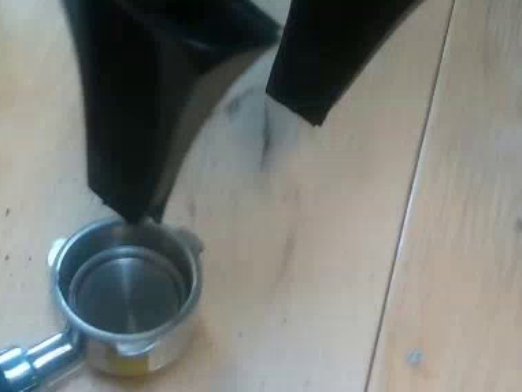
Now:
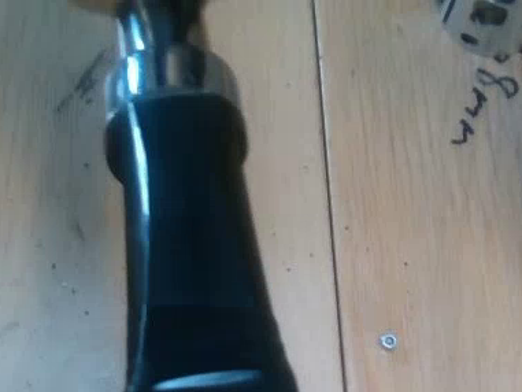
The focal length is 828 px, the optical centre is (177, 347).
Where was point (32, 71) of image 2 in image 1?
hidden
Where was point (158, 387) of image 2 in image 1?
moved
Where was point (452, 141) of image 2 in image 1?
[515, 223]
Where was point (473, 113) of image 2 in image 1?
out of view
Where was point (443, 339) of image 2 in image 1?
[460, 369]
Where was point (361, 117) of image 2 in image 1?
[445, 185]
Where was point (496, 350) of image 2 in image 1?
[503, 390]
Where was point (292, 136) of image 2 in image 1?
[385, 185]
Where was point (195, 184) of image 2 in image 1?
moved
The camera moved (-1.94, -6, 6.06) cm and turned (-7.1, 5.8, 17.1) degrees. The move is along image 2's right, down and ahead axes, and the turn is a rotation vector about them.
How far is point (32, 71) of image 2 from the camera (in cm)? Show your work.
Same point in image 1: hidden, so can't triangulate
Depth by eye ≈ 33.0 cm
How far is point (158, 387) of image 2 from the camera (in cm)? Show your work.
Same point in image 1: it moved, so can't triangulate
Depth by eye ≈ 11.0 cm
